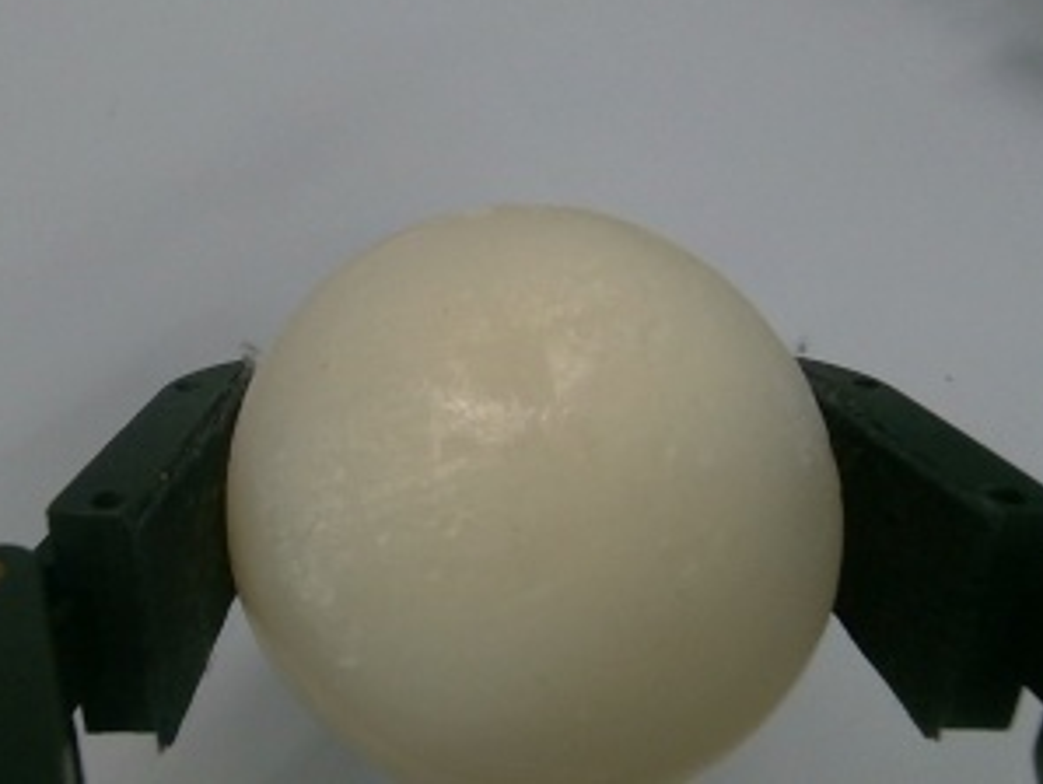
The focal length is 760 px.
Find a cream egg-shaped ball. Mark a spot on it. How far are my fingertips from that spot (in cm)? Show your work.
Where the fingertips would meet: pixel (502, 414), depth: about 11.4 cm
Cream egg-shaped ball: pixel (533, 502), depth: about 6.8 cm
Forward = object depth - fingertip depth = 6.8 - 11.4 = -4.6 cm
Right of the fingertips: about -0.1 cm
Down from the fingertips: about 0.5 cm
Total distance = sqrt(forward^2 + right^2 + down^2) = sqrt((-4.6)^2 + (-0.1)^2 + 0.5^2) = 4.6 cm
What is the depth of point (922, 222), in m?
0.195
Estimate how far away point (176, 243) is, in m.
0.186
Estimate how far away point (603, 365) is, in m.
0.072
